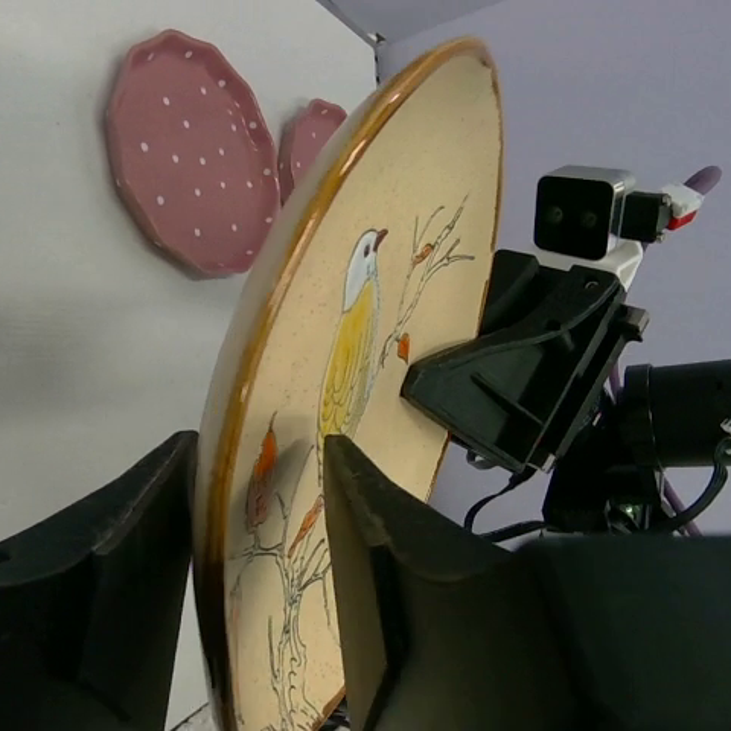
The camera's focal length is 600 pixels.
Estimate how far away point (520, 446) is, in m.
0.263
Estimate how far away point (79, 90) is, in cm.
41.2
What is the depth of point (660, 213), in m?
0.282
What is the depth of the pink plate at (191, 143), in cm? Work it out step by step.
Physical size: about 19.0 cm
Opposite edges: (143, 43), (240, 272)
Apparent size = sqrt((240 - 143)^2 + (272 - 43)^2) = 249 px
Distance = focal length * physical size / apparent size = 600 * 19.0 / 249 = 45.8 cm
